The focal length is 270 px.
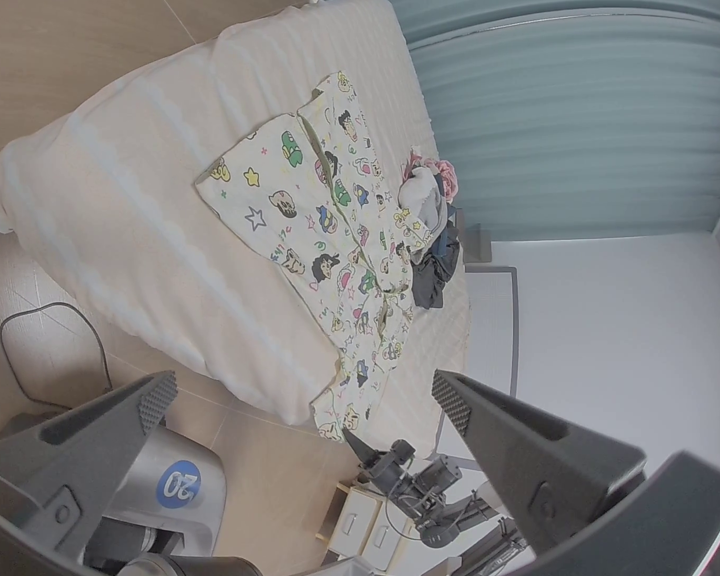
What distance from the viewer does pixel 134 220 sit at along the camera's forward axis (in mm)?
161

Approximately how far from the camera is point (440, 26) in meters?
1.043

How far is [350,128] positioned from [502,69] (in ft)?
4.550

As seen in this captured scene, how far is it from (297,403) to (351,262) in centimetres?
25.4

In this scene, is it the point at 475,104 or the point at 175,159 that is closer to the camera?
the point at 175,159

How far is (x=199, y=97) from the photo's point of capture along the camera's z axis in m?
0.197

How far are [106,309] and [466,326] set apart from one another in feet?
6.241

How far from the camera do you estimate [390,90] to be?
0.724 meters

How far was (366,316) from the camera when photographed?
0.557 m

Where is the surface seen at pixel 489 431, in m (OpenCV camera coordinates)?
(0.038, 0.041, 0.074)

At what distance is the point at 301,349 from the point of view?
0.362m

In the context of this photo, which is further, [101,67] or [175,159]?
[101,67]

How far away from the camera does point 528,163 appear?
5.372 feet

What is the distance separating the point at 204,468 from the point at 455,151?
2.048 metres

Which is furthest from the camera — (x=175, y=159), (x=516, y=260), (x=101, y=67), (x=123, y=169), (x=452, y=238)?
(x=516, y=260)

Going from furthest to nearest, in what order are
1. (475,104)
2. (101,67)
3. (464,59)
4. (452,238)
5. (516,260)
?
(516,260) > (475,104) > (464,59) > (452,238) > (101,67)

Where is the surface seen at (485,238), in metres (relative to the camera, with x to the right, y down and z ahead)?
(1.105, -0.406, 2.328)

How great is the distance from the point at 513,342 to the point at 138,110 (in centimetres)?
218.6

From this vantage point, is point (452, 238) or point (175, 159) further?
point (452, 238)

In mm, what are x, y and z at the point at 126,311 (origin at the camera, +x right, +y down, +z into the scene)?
(-196, 28, 183)

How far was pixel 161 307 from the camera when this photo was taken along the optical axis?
0.665ft

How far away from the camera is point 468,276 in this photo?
7.346ft

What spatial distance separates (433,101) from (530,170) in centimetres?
83.1
